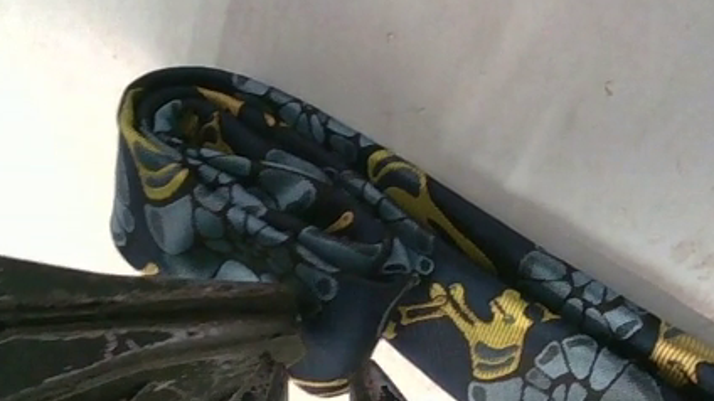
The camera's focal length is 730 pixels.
From the hand's current position, the fabric seen at (261, 194) is to the left.
The fabric seen at (261, 194) lies ahead of the gripper tips, along the gripper axis, by 1.3 in.
